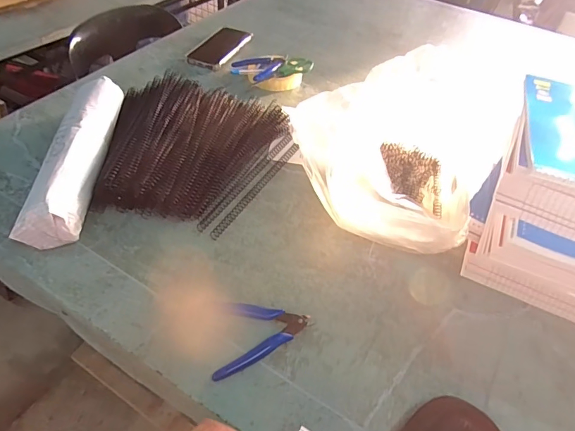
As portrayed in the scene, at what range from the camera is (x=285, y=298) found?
0.467 meters

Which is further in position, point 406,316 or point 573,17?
point 573,17

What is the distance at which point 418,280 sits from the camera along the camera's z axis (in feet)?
1.634

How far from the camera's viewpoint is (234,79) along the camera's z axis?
0.785m

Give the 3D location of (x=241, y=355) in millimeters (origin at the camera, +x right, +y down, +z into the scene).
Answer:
(-48, 147, 414)

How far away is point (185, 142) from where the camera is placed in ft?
1.904

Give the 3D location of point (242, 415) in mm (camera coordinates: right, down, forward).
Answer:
(-43, 191, 376)

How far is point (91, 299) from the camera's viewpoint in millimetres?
448

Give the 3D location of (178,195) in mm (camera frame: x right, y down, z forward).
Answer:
(-144, -27, 521)

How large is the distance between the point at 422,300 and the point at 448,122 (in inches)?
11.95

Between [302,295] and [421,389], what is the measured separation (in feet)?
0.522

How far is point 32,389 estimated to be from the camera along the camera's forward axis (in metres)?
1.177

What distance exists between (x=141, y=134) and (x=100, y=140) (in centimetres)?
5.9

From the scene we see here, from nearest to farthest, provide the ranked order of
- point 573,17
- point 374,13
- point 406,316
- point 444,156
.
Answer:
point 406,316 < point 444,156 < point 374,13 < point 573,17

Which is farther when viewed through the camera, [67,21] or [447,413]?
[67,21]

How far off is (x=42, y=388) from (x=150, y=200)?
1.028 m

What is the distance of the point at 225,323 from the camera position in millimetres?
439

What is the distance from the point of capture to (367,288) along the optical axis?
1.592 feet

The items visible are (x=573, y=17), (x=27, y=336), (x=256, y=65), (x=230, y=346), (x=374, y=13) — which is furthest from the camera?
(x=573, y=17)

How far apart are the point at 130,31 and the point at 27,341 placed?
102.2 cm

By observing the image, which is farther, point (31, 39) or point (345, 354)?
point (31, 39)

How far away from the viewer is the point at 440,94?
619mm

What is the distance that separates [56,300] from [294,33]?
806 mm
